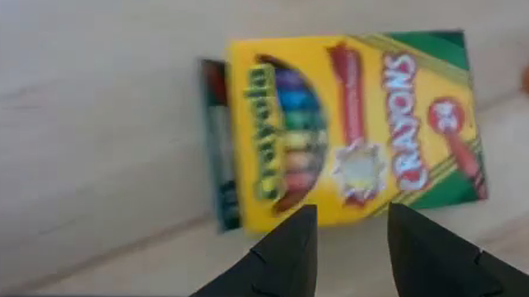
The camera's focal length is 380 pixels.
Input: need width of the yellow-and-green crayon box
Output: 96 mm
